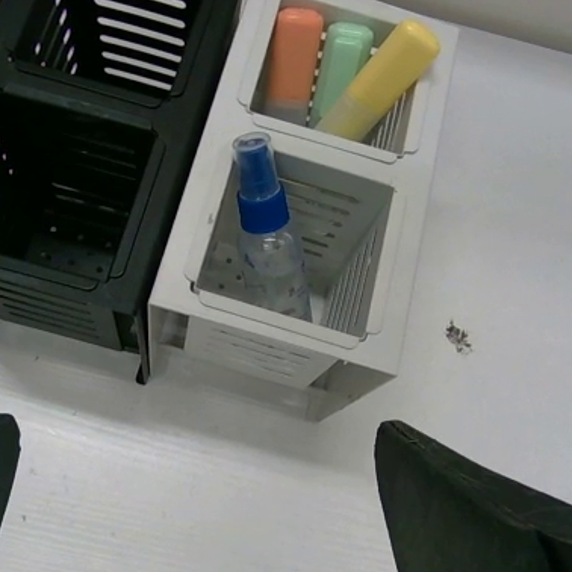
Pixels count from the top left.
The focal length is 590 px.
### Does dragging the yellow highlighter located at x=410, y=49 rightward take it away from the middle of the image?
yes

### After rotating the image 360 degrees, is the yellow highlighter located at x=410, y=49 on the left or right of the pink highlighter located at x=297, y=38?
right

